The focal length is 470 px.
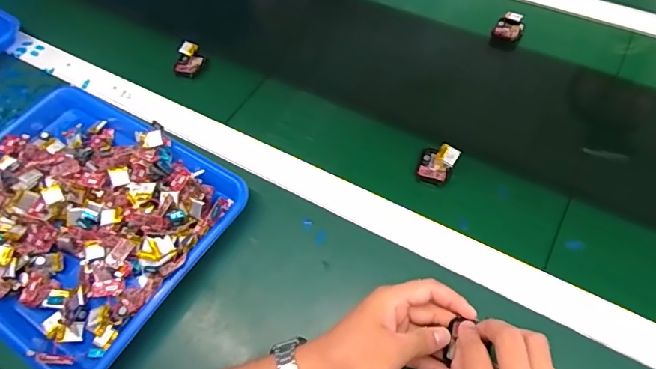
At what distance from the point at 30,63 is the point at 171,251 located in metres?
0.439

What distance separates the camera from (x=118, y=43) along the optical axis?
167.0 centimetres

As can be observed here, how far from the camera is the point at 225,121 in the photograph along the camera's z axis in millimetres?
600

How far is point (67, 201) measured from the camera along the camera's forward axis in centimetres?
52.6

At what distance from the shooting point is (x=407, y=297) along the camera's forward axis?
38.8 cm

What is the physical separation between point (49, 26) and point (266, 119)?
1178 mm

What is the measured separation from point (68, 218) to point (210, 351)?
20.9 cm

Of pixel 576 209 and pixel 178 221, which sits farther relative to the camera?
pixel 576 209

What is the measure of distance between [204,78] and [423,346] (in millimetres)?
453

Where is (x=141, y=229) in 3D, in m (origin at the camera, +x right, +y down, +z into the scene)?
(-0.184, 0.045, 0.481)

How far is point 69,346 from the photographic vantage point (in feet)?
1.507

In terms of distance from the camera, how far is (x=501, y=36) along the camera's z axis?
2.027 ft

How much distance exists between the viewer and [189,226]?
501 millimetres

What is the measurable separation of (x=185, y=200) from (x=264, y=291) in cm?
12.9

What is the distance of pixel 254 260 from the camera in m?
0.492

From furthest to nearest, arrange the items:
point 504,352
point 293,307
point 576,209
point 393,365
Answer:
point 576,209 > point 293,307 > point 393,365 > point 504,352

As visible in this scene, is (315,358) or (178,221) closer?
(315,358)

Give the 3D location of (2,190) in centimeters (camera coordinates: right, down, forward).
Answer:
(-34.8, 0.6, 53.0)

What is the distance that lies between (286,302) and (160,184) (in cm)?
18.3

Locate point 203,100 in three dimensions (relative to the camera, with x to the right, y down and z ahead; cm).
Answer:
(-15.8, -10.8, 61.2)

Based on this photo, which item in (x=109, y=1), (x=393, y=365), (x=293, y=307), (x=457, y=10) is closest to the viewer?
(x=393, y=365)

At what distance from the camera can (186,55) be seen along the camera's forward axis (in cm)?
65.8

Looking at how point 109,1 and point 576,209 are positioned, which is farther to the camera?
point 109,1
